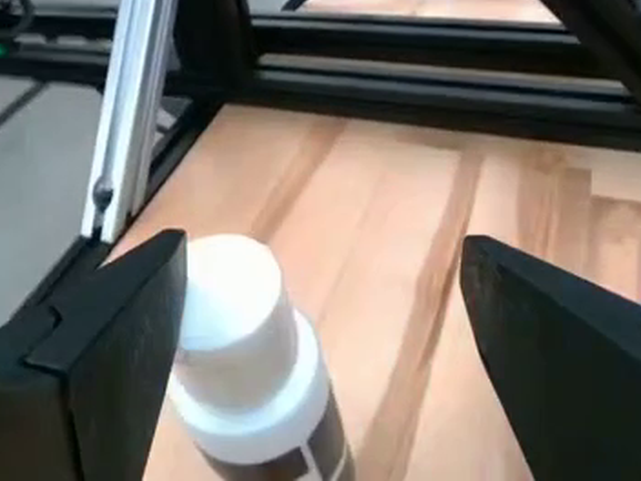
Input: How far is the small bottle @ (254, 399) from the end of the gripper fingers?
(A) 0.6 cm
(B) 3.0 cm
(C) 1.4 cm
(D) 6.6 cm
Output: B
